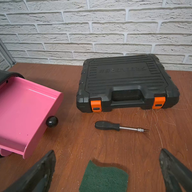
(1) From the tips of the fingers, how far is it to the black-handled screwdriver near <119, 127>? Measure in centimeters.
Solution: About 28.1 centimeters
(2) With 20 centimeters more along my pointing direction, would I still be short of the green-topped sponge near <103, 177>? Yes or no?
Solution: No
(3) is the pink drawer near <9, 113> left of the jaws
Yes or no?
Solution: Yes
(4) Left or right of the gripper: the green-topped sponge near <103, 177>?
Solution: Left
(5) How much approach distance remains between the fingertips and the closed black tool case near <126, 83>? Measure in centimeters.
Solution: About 32.3 centimeters
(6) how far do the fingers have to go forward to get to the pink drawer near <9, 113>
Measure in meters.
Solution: About 0.176 meters
